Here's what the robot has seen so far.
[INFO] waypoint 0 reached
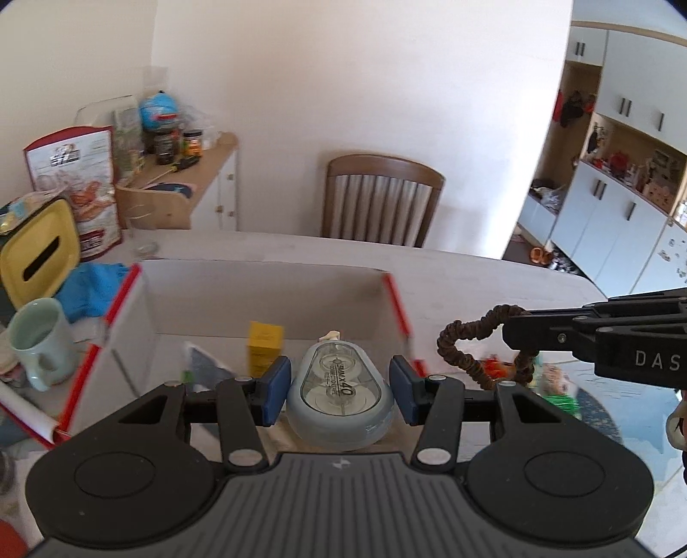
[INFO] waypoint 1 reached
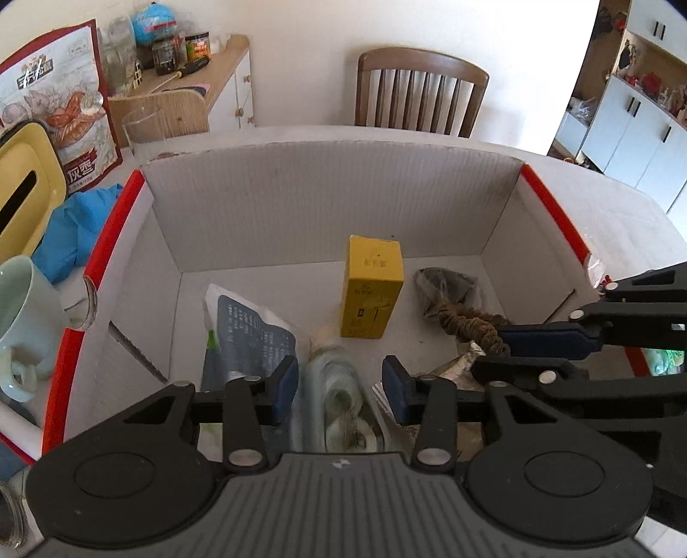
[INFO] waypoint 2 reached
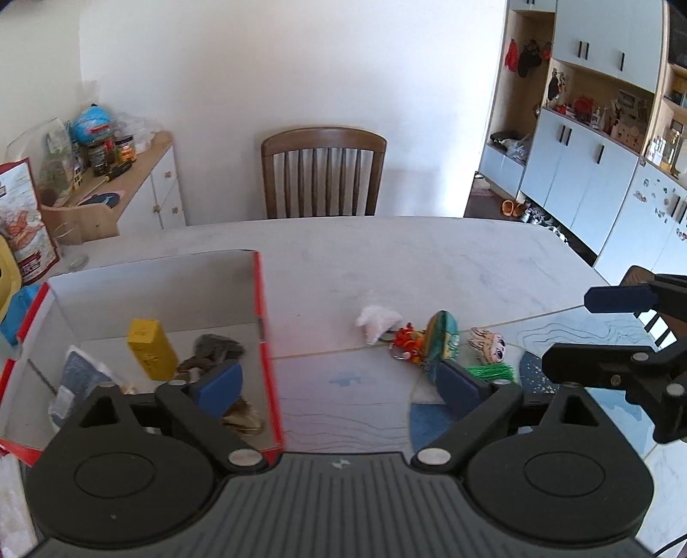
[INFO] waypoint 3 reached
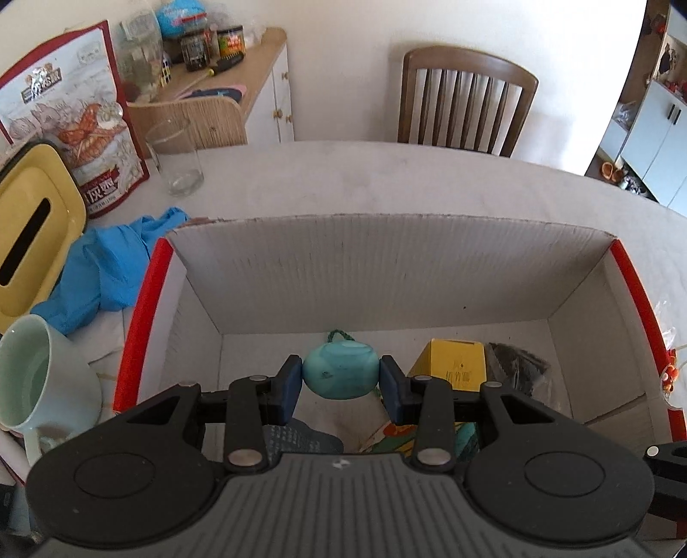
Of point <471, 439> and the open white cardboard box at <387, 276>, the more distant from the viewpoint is the open white cardboard box at <387, 276>.
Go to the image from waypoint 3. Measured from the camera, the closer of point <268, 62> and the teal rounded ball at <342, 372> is the teal rounded ball at <342, 372>.
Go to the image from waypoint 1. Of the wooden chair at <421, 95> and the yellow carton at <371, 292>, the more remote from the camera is the wooden chair.
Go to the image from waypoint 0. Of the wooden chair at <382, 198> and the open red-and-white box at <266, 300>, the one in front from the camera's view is the open red-and-white box.
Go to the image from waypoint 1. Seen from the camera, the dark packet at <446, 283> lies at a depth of 21.9 centimeters.
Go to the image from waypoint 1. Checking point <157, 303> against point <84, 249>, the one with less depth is point <157, 303>.
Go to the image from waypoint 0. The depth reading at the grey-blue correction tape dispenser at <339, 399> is 13.2 centimeters.
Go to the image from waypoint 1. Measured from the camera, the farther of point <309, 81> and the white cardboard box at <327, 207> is point <309, 81>.
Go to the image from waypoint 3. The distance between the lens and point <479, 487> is 4.9 centimeters.
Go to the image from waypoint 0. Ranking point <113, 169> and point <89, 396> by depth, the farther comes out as point <113, 169>.
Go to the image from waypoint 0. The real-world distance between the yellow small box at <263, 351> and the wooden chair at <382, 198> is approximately 100.7 centimeters.
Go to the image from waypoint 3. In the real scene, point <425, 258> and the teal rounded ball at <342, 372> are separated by 8.1 centimeters, point to point.
